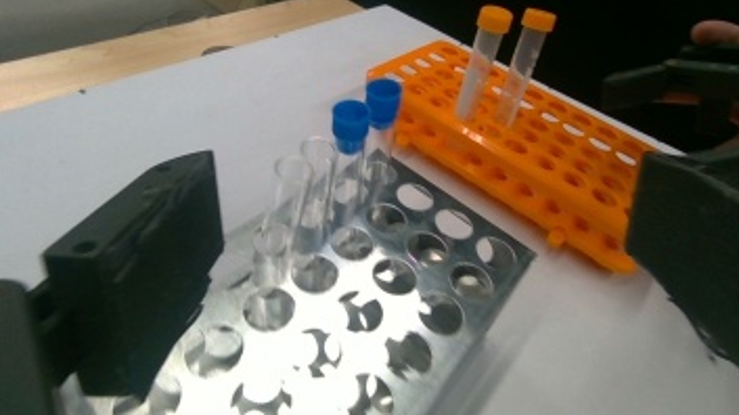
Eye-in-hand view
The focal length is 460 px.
### In image coordinates where x increases rightward, what sign, negative or positive, does the horizontal displacement from the blue cap at (350,110) to the orange-capped tube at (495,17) have?
positive

### If a wiper moved leftward across the whole photo, which would it pass later, the blue cap at (350,110) or the orange-capped tube?
the blue cap

### Trimming the image from the bottom edge upward, which of the blue cap at (350,110) or the orange-capped tube stays visible longer?
the orange-capped tube

### Suppose the robot wants the orange rack at (553,164) to leave its view as fast as possible. Should it rotate the camera left or right?
left

### If you cut the photo in half but wanted to keep the part of the orange rack at (553,164), which half would you throw away, right or left?
left

### Would a stick that only spans the distance from the camera to the blue cap at (350,110) be long enough to touch the orange-capped tube from the camera?
no

